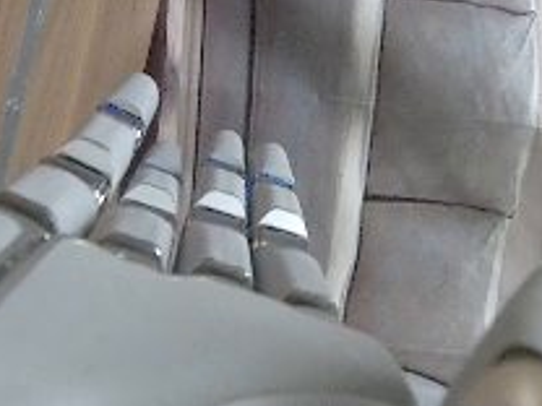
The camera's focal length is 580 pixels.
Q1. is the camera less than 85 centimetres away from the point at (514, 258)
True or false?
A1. True

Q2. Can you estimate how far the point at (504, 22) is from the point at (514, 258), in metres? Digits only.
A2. 0.22

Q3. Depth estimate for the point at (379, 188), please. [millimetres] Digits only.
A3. 586

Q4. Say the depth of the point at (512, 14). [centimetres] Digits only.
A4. 52

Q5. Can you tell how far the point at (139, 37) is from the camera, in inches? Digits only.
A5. 20

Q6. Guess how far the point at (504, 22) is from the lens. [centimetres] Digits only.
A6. 52

